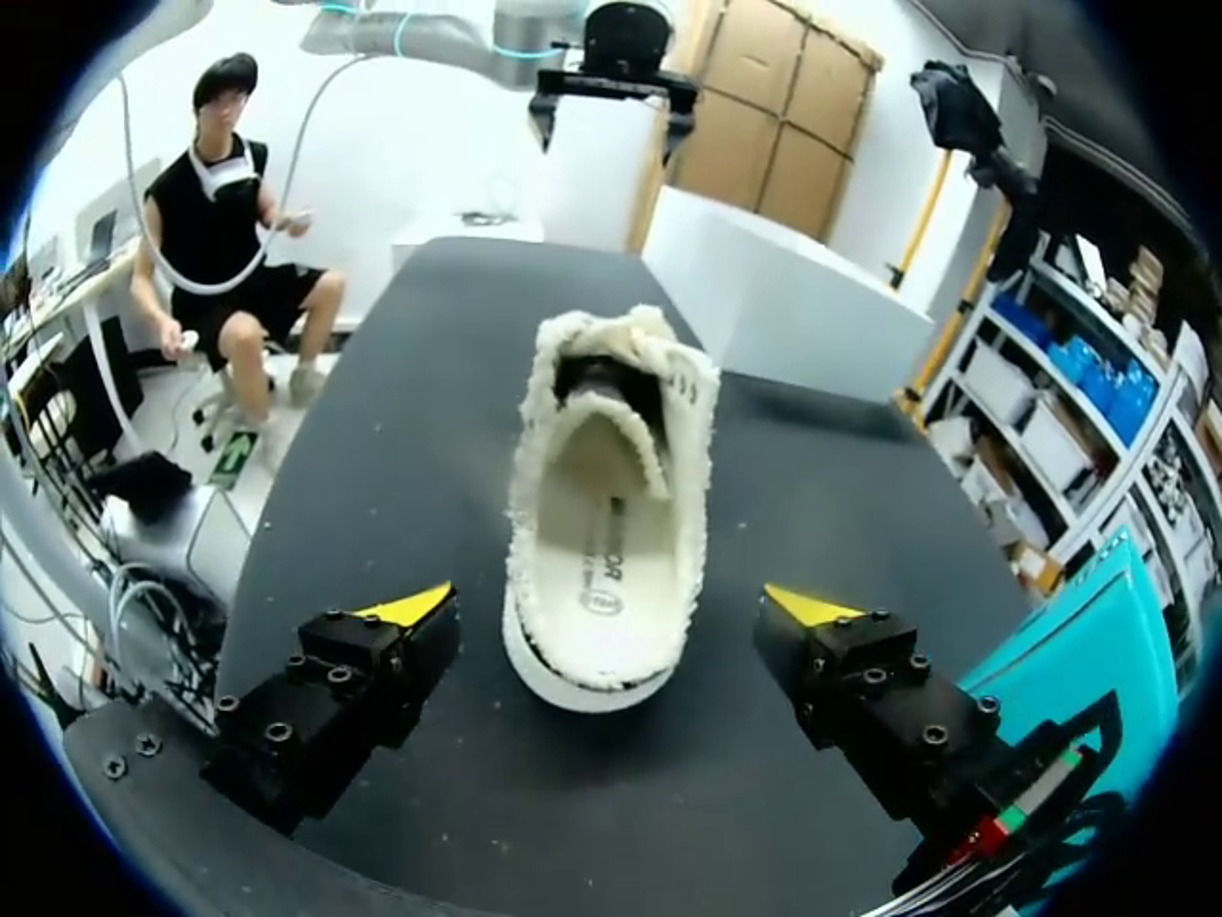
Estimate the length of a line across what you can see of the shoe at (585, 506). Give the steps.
True span ≈ 7.4 cm
Edge pixels: (511, 500), (705, 516)
Span in the image = √((705 - 511)² + (516 - 500)²) = 195 px
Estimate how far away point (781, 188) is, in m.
1.19
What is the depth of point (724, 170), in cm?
113.1
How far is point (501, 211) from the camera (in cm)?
124.7
